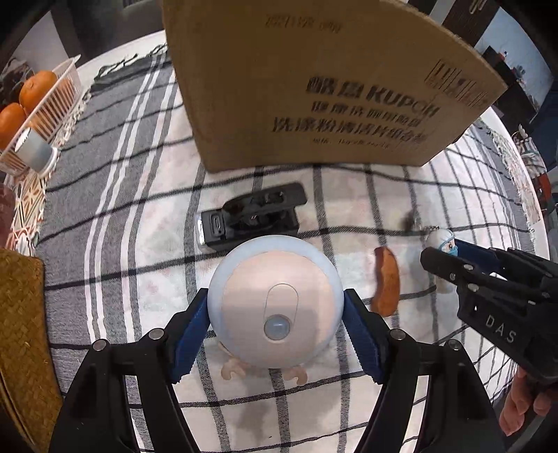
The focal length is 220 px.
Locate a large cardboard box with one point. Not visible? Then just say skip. (314, 87)
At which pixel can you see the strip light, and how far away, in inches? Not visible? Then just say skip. skip
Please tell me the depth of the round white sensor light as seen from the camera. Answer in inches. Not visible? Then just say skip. 3.6 inches.
